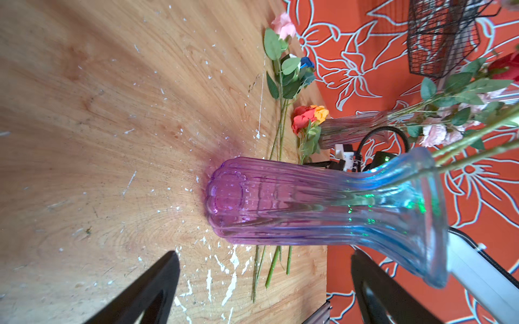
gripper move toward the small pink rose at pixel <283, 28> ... right by 0.05 m / up by 0.14 m / forward by 0.39 m
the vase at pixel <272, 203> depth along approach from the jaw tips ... 0.09 m
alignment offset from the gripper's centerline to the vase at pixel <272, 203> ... right by 0.01 m / down by 0.04 m
